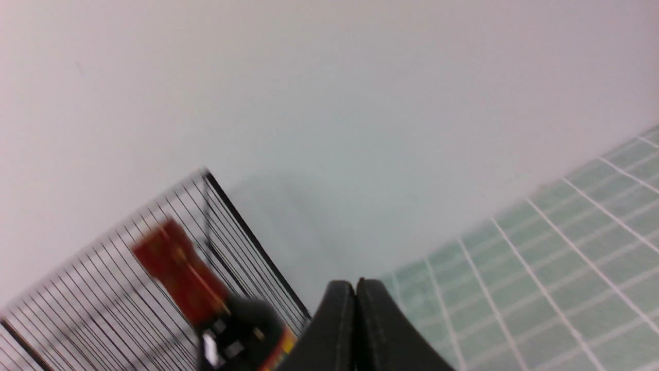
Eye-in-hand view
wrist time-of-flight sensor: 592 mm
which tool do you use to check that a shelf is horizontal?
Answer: a spirit level
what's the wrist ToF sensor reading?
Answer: The wrist time-of-flight sensor reads 592 mm.
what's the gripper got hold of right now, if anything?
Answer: nothing that I can see
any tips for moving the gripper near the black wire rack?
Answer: go slow, don't snag the wires
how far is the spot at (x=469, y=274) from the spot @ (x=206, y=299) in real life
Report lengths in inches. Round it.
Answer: 14
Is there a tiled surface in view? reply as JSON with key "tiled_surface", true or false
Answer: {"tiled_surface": true}
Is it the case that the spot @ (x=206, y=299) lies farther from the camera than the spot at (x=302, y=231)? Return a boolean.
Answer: False
